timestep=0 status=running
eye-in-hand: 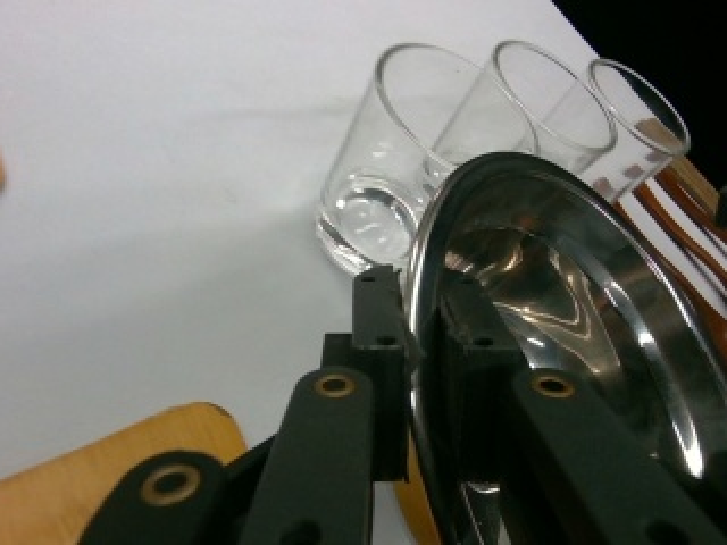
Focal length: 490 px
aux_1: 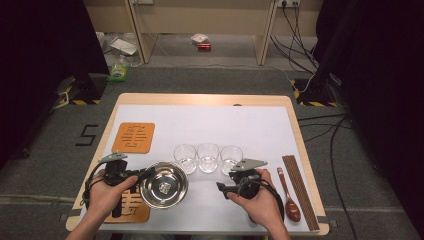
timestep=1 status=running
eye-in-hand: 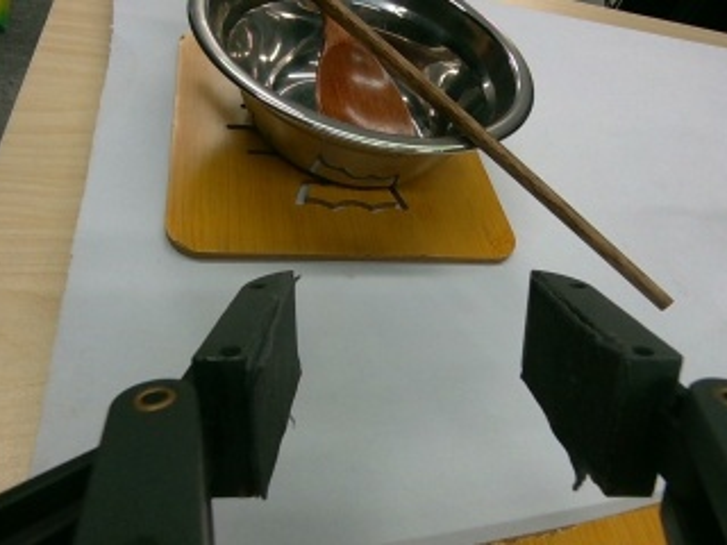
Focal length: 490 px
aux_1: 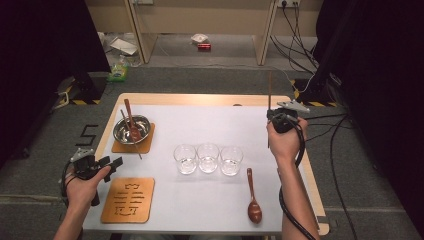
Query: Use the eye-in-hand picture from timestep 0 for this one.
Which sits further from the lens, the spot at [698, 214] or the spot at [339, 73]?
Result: spot at [698, 214]
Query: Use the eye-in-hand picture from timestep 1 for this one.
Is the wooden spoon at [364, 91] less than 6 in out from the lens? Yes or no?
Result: no
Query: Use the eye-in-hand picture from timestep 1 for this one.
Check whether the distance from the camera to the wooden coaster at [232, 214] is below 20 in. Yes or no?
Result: yes
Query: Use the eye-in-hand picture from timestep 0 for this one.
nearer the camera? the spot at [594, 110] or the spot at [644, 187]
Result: spot at [594, 110]
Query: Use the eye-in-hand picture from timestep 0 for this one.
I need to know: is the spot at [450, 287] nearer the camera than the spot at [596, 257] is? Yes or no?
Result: yes
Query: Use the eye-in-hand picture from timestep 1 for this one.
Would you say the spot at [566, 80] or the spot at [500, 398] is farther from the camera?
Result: spot at [566, 80]
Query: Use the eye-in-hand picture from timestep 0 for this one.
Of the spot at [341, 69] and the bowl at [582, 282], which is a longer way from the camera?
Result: spot at [341, 69]
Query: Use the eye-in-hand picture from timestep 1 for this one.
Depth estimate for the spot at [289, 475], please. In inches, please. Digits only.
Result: 5.4
